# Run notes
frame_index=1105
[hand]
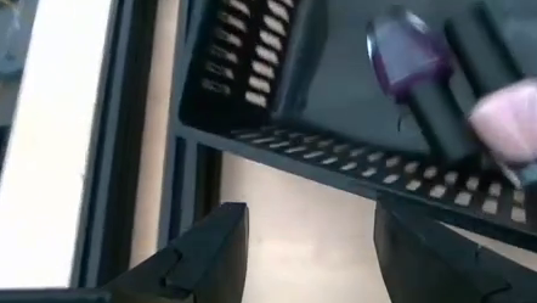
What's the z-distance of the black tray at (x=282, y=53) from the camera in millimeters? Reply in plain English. The black tray at (x=282, y=53) is at a depth of 192 millimeters.
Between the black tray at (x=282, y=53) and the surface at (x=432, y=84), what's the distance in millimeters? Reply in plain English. The real-world distance between the black tray at (x=282, y=53) and the surface at (x=432, y=84) is approximately 74 millimeters.
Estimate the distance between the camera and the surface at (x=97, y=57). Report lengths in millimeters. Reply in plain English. The surface at (x=97, y=57) appears at a camera distance of 268 millimeters.
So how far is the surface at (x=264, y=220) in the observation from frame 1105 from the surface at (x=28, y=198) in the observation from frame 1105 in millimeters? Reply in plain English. A string stretched from the surface at (x=264, y=220) in the observation from frame 1105 to the surface at (x=28, y=198) in the observation from frame 1105 would measure 189 millimeters.
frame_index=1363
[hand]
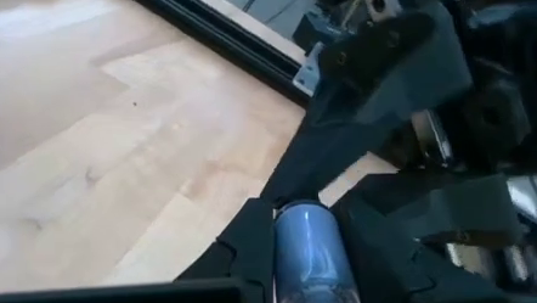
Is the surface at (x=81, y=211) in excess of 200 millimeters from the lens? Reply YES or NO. YES
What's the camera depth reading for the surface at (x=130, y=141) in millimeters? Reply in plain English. The surface at (x=130, y=141) sits 312 millimeters from the camera.
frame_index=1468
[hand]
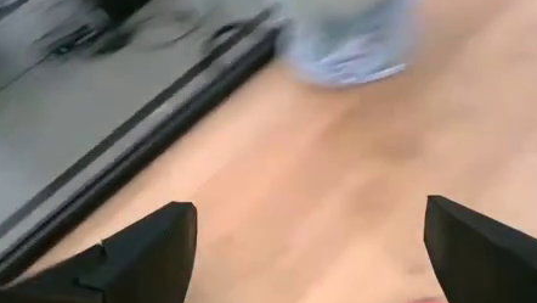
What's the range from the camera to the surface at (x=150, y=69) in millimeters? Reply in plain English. From the lens, the surface at (x=150, y=69) is about 1906 millimeters away.
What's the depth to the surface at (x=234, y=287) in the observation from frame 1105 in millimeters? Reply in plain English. Looking through the camera, the surface at (x=234, y=287) in the observation from frame 1105 is about 87 millimeters away.
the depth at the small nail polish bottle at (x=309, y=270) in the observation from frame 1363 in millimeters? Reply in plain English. The z-distance from the camera to the small nail polish bottle at (x=309, y=270) in the observation from frame 1363 is 78 millimeters.
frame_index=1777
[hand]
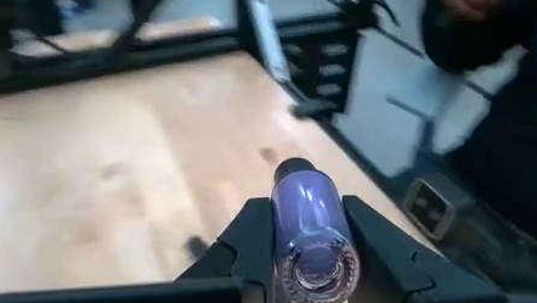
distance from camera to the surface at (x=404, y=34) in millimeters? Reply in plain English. The depth of the surface at (x=404, y=34) is 2866 millimeters.
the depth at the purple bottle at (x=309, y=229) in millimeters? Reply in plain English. In this image, the depth of the purple bottle at (x=309, y=229) is roughly 81 millimeters.
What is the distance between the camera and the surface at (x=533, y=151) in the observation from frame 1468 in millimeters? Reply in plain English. The camera sees the surface at (x=533, y=151) in the observation from frame 1468 at a depth of 293 millimeters.
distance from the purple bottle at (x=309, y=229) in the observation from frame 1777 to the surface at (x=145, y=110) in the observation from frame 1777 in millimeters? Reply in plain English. The actual distance between the purple bottle at (x=309, y=229) in the observation from frame 1777 and the surface at (x=145, y=110) in the observation from frame 1777 is close to 478 millimeters.
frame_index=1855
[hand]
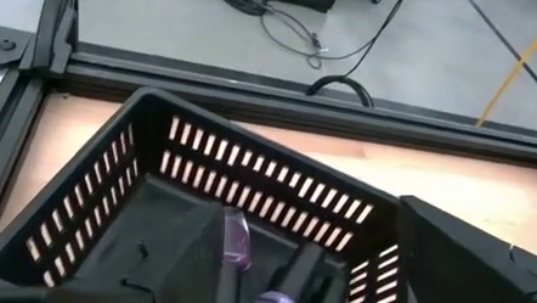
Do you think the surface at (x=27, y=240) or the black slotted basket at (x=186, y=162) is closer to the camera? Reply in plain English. Between the surface at (x=27, y=240) and the black slotted basket at (x=186, y=162), the one that comes first in depth is the surface at (x=27, y=240).
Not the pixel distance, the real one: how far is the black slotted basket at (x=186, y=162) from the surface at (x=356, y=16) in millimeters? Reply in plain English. The segment joining the black slotted basket at (x=186, y=162) and the surface at (x=356, y=16) has a length of 2448 millimeters.
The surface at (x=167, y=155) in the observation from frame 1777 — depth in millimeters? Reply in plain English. From the lens, the surface at (x=167, y=155) in the observation from frame 1777 is about 452 millimeters away.
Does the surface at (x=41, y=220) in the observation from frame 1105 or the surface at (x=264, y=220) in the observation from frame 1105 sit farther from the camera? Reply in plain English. From the camera's viewpoint, the farther of the surface at (x=41, y=220) in the observation from frame 1105 and the surface at (x=264, y=220) in the observation from frame 1105 is the surface at (x=41, y=220) in the observation from frame 1105.
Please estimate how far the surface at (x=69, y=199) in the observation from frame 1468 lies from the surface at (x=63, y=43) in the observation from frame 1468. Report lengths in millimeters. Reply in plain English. Measured point to point, the surface at (x=69, y=199) in the observation from frame 1468 and the surface at (x=63, y=43) in the observation from frame 1468 are 2273 millimeters apart.
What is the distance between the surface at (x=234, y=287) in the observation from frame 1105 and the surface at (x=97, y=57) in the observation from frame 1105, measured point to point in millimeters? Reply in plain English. The estimated distance from the surface at (x=97, y=57) in the observation from frame 1105 to the surface at (x=234, y=287) in the observation from frame 1105 is 231 millimeters.
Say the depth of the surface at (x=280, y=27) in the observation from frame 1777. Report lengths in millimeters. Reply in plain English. The distance from the camera to the surface at (x=280, y=27) in the observation from frame 1777 is 699 millimeters.
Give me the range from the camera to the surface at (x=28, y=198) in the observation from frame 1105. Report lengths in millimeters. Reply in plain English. The distance from the camera to the surface at (x=28, y=198) in the observation from frame 1105 is 273 millimeters.
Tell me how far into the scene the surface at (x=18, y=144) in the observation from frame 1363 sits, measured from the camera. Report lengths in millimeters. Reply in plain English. Seen from the camera, the surface at (x=18, y=144) in the observation from frame 1363 lies at a depth of 262 millimeters.
